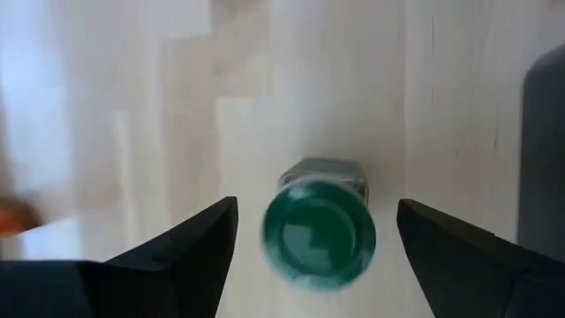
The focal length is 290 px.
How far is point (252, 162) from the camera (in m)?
0.221
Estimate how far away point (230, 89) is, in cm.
21.8
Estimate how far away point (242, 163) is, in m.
0.223
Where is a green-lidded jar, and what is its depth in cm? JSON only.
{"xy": [319, 228], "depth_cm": 10.5}
